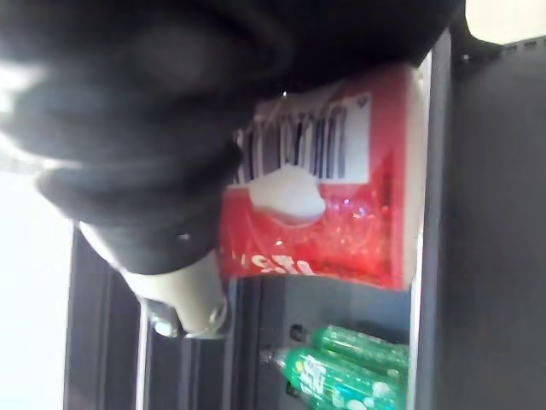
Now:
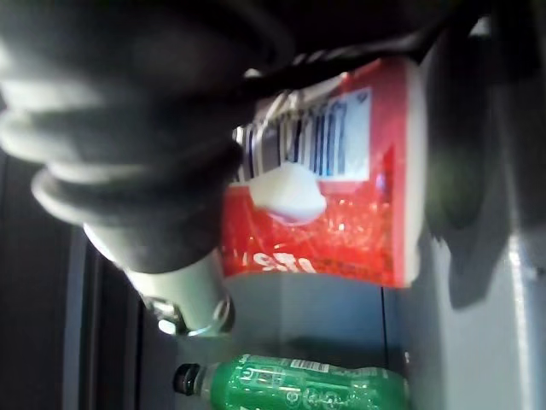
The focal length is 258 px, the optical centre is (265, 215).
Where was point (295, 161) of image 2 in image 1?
moved
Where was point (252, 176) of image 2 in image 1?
moved
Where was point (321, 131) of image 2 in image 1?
moved
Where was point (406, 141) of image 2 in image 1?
moved
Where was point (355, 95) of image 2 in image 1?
moved
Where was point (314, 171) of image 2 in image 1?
moved
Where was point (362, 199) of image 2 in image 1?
moved
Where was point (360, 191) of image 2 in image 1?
moved
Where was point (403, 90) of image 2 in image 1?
on the gripper
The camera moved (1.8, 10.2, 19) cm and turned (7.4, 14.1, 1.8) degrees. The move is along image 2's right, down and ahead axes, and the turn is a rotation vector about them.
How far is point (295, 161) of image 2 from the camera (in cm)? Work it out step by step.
In image 1: it moved, so can't triangulate
Depth ≈ 8.1 cm
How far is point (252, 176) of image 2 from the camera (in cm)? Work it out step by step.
In image 1: it moved, so can't triangulate
Depth ≈ 8.7 cm
